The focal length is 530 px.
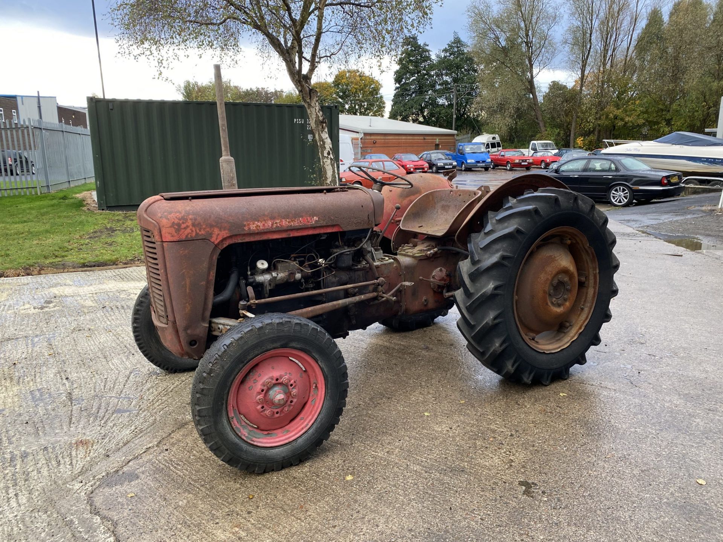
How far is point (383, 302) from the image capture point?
3656 mm

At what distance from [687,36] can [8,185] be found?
117 feet

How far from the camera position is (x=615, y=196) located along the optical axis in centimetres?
1445

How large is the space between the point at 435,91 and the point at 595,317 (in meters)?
56.6

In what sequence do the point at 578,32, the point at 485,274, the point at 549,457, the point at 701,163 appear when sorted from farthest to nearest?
the point at 578,32, the point at 701,163, the point at 485,274, the point at 549,457

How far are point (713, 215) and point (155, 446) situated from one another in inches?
499

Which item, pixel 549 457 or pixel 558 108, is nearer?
pixel 549 457

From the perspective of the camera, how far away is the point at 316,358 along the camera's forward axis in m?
2.72

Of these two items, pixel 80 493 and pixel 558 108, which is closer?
pixel 80 493

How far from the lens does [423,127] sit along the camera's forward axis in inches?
1764

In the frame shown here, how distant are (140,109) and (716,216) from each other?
42.9 feet

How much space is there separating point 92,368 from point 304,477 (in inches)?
86.9

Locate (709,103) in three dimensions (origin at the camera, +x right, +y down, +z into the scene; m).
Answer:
(20.09, -9.66, 30.72)

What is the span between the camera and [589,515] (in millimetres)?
2332

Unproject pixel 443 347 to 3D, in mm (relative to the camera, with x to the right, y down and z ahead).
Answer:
(676, 632, 4414)

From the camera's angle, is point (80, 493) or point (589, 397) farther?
point (589, 397)

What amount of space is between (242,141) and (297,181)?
68.5 inches

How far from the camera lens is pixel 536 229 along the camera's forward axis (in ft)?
11.1

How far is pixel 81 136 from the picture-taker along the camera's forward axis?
1977 cm

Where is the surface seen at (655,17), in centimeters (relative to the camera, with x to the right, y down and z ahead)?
(1967, -1693, 3559)

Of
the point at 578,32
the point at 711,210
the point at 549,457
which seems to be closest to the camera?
the point at 549,457

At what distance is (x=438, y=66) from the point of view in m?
56.1

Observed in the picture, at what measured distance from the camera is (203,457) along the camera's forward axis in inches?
111
